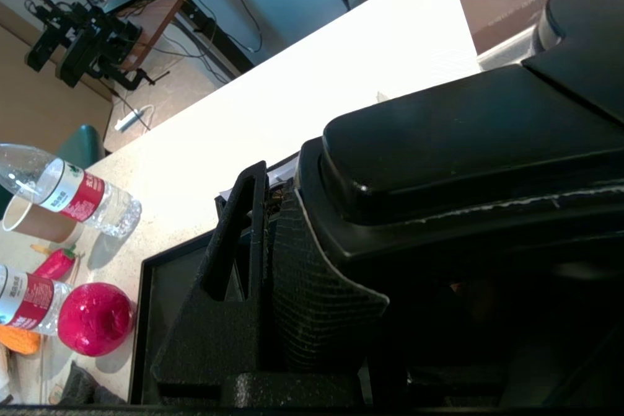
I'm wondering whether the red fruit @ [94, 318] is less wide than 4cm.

No.

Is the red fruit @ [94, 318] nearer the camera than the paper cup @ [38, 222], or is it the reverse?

The red fruit.

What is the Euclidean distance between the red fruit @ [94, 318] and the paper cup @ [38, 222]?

About 242mm.

